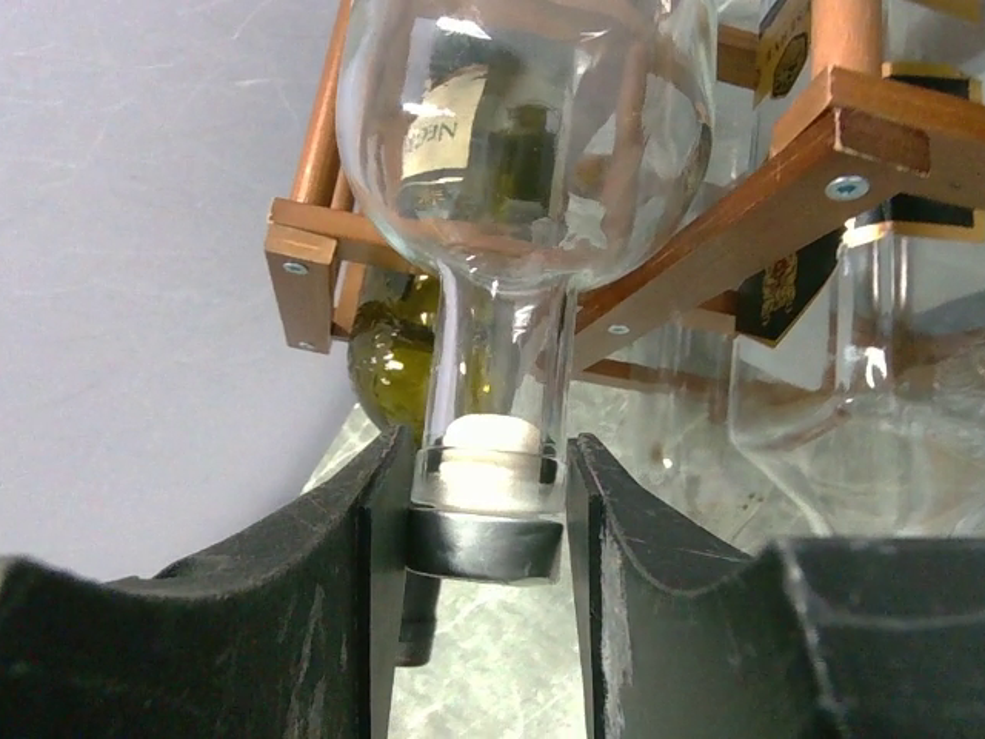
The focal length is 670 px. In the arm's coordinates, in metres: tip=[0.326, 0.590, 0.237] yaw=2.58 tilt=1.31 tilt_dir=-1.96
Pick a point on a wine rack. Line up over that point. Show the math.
Wine rack: at (874, 131)
Where the gripper would land: (495, 450)
Gap right in the picture ≈ 0.086 m
Gap up in the picture ≈ 0.044 m
Picture right, in the arm's axes = (cos(yaw), sin(yaw)) = (cos(2.58), sin(2.58)) = (-0.846, 0.533)
Picture up, in the arm's axes = (-sin(yaw), cos(yaw)) = (-0.533, -0.846)
Move = gap right · picture right + gap up · picture up = 0.086 · (-0.846, 0.533) + 0.044 · (-0.533, -0.846) = (-0.096, 0.009) m
Target = tip + move = (0.326, 0.590) + (-0.096, 0.009) = (0.230, 0.599) m
Length of the move = √((-0.096)² + 0.009²) = 0.096 m
Lined up before moving (within 0.02 m)? 0.096 ≥ 0.02, so no
